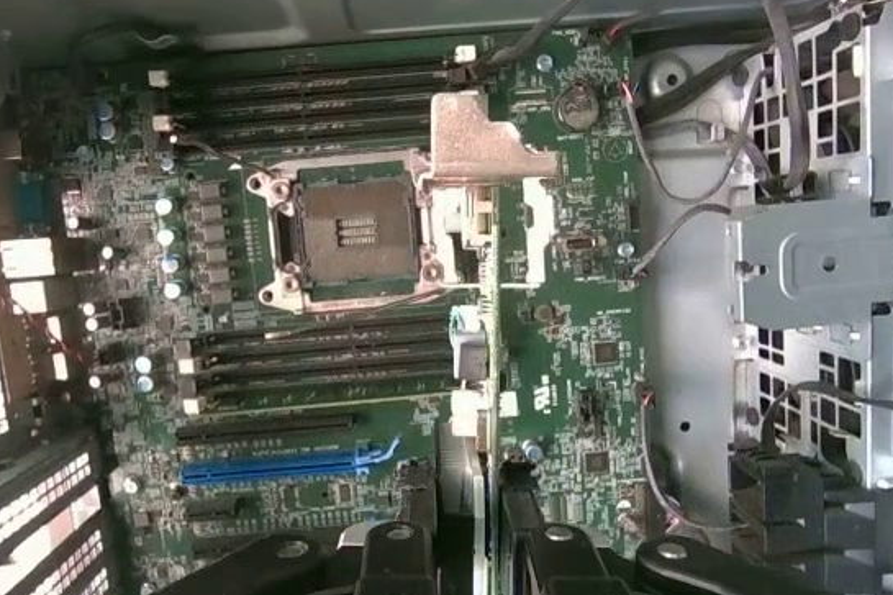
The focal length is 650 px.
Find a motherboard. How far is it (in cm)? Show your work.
Location: (354, 259)
Edges: (61, 330), (636, 287)
Size in pixels = sqrt((636 - 61)^2 + (330 - 287)^2) = 577 px
True size ≈ 28.8 cm
Depth = focal length * true size / size in pixels = 650 * 28.8 / 577 = 32.4 cm
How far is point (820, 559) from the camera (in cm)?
26.8
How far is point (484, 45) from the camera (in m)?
0.308
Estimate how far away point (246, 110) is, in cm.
31.3
